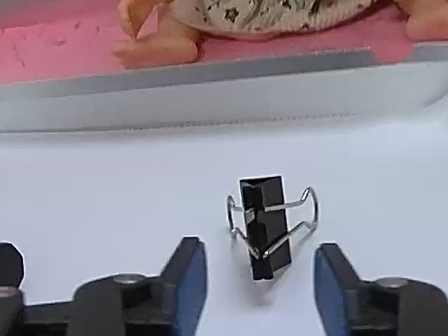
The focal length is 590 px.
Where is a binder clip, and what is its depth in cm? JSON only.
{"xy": [266, 237], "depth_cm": 20.1}
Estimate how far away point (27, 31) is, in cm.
46.8
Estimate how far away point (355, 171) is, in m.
0.249
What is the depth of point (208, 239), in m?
0.232
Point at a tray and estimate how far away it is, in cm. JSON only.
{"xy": [96, 173], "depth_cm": 28.0}
